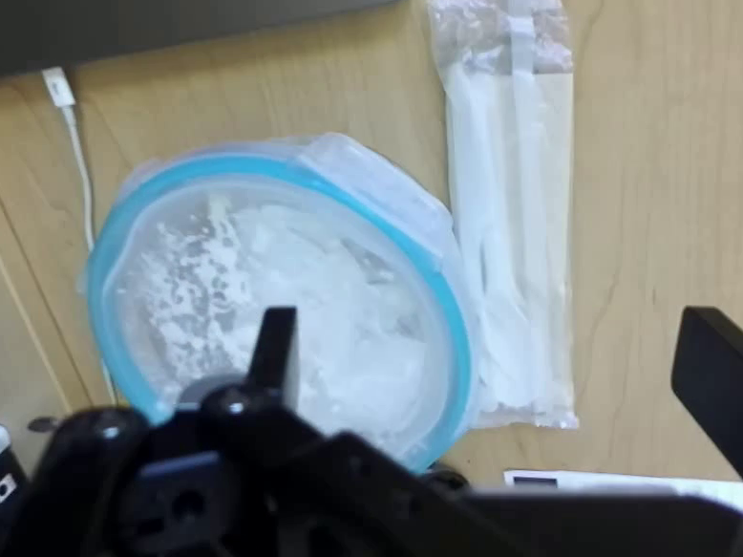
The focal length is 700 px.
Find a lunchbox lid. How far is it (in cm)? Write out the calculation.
Pixel: (300, 242)
Edge pixels: (97, 248), (476, 321)
Apparent size = sqrt((476 - 97)^2 + (321 - 248)^2) = 386 px
Physical size: about 15.0 cm
Distance from the camera = focal length * physical size / apparent size = 700 * 15.0 / 386 = 27.2 cm
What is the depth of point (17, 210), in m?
0.392
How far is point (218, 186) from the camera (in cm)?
25.0
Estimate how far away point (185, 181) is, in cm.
25.2
